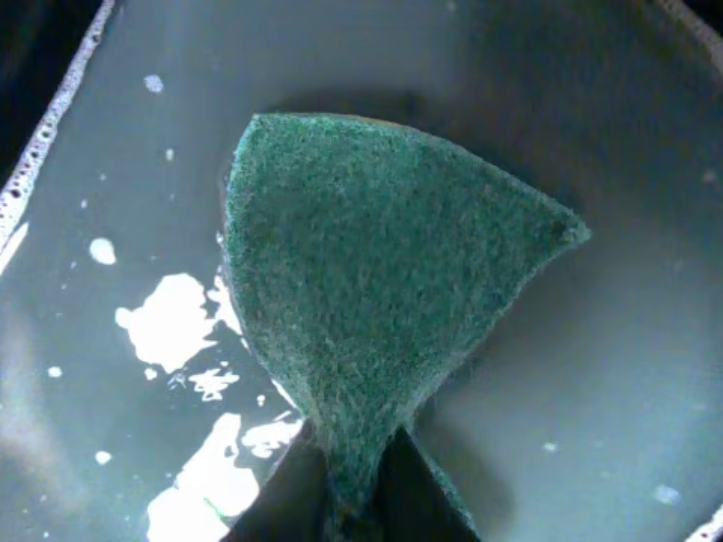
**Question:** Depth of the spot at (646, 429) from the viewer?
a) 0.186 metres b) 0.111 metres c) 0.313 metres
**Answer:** b)

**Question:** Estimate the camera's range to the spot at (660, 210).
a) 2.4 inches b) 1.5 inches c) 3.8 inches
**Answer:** c)

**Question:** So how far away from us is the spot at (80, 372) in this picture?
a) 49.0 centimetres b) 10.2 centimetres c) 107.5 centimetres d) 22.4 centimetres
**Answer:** b)

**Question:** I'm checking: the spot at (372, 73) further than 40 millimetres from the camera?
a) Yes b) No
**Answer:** a)

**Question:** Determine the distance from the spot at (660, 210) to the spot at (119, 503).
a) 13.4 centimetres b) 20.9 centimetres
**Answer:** a)

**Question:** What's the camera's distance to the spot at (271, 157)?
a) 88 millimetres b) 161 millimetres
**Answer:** a)

